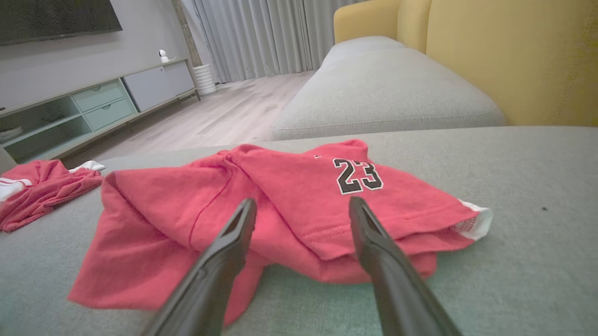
Question: Need depth of the spot at x=133, y=12 from the camera.
Answer: 2.34 m.

Question: Of the spot at x=480, y=319 and the spot at x=182, y=20, is the latter farther from the camera? (yes/no)
Answer: Yes.

Question: Looking at this photo, what's the depth of the spot at x=128, y=297?
Answer: 0.13 m.

Question: depth of the spot at x=191, y=27
Answer: 3.12 m.

Question: What's the camera's distance to the spot at x=105, y=97?
Answer: 1.81 m.

